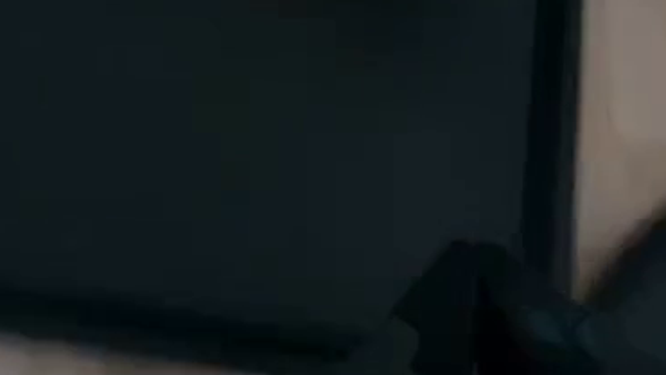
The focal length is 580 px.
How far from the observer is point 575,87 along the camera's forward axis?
27.7cm

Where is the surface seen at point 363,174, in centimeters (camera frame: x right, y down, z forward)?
(1.5, -0.6, 28.1)

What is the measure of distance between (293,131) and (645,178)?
7.14 inches

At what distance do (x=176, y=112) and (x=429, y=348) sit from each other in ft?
0.817

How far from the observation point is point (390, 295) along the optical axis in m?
0.263

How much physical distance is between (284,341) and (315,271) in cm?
3.2

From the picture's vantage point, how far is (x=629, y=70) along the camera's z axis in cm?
30.0

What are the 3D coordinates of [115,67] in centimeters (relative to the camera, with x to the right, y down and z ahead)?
(-10.4, -5.9, 30.1)

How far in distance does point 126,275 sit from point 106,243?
17mm

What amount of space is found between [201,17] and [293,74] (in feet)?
0.187

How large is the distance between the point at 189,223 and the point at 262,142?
0.164 ft

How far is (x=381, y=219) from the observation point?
0.899 feet

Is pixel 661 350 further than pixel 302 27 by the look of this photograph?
No

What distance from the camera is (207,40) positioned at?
306mm

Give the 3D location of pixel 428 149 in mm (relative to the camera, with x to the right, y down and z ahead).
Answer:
(48, -19, 285)

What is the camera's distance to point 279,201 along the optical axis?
0.277 m

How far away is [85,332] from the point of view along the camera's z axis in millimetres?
251

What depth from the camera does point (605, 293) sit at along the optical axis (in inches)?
9.81

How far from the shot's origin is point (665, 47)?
0.305m
